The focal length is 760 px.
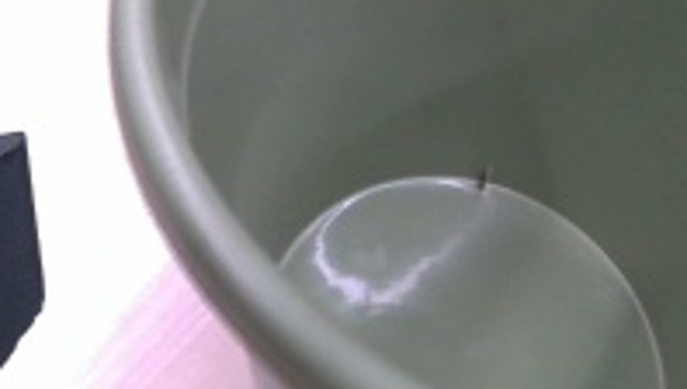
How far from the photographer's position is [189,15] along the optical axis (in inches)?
6.85

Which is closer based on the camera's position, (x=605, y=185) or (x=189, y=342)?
(x=605, y=185)

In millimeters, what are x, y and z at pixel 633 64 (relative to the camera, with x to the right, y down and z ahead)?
(93, -42, 240)

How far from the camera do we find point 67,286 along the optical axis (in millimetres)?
318

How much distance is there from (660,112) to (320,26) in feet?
0.37

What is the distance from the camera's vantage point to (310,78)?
9.12 inches

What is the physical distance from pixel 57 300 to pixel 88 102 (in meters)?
0.11

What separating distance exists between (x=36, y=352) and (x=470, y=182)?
7.11 inches

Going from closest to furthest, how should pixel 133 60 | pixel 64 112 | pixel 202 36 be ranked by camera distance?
pixel 133 60 → pixel 202 36 → pixel 64 112

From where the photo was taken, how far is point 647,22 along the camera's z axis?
0.765ft

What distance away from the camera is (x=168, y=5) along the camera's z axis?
0.16 m

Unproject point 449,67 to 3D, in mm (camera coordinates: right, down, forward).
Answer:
(36, -43, 253)

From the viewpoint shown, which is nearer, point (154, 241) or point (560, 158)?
point (560, 158)

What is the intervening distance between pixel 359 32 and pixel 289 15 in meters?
0.03

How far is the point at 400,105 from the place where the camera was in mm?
256

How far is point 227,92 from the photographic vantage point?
200 millimetres

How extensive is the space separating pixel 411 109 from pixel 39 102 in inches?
8.17

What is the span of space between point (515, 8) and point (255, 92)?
9.3 cm

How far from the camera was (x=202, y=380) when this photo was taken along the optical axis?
301 mm

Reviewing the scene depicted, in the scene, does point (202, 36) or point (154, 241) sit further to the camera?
point (154, 241)

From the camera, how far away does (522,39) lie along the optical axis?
0.815 feet

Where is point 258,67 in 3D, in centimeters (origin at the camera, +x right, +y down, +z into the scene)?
(-2.4, -3.6, 21.2)

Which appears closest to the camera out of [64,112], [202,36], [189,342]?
[202,36]
